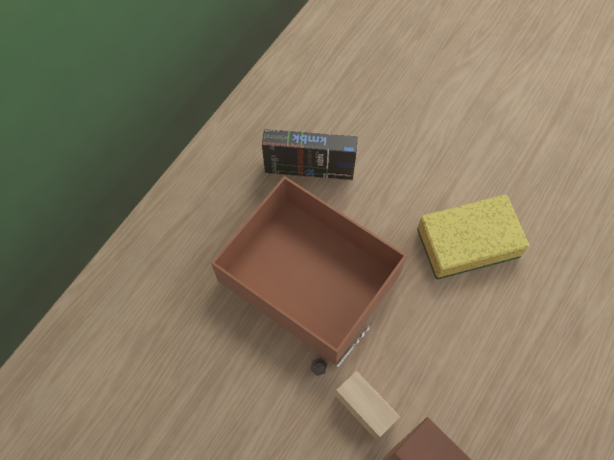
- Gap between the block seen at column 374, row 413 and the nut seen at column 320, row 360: 2.4 centimetres
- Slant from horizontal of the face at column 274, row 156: 90°
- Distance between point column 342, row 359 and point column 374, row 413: 7.3 centimetres
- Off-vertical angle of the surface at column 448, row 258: 90°
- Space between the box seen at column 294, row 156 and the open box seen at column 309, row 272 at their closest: 3.2 centimetres
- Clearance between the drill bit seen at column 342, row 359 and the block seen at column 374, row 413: 1.9 centimetres
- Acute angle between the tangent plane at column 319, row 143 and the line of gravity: 90°
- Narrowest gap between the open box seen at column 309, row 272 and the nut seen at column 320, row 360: 0.4 centimetres
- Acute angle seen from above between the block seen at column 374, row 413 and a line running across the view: 47°
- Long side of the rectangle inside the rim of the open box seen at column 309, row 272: 15.8 centimetres
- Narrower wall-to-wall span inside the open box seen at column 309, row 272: 12.4 centimetres
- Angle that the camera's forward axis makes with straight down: 24°
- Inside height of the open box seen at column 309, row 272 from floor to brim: 5.3 centimetres
